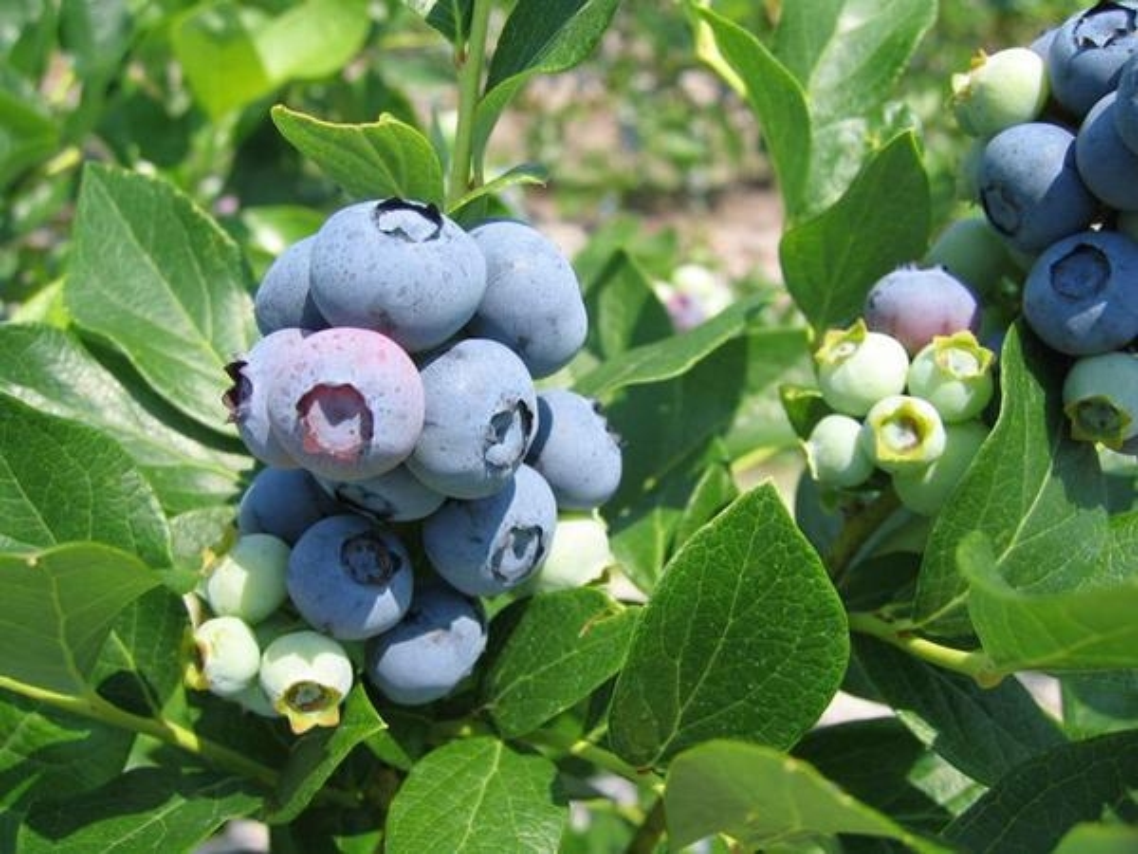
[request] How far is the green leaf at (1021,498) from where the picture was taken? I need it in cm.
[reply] 22.9 centimeters.
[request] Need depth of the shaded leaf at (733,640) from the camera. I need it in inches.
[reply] The depth is 8.6 inches.
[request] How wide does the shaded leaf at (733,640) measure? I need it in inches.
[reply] roughly 0.8 inches
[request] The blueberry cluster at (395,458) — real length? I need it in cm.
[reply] I make the blueberry cluster at (395,458) about 5.2 centimeters.
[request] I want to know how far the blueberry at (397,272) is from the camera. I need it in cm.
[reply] Estimated at 20.4 centimeters.
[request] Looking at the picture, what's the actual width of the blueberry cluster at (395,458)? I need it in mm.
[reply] Roughly 37 millimeters.
